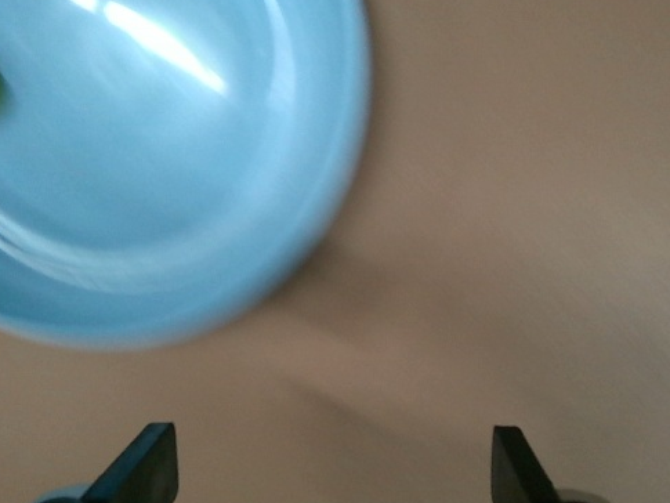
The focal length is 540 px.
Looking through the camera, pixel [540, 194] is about 20.7 cm away.
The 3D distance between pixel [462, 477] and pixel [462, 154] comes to 13.8 cm.
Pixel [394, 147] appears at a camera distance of 20.8 cm.
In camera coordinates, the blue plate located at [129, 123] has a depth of 21.0 cm.
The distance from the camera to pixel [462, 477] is 22.8 cm.
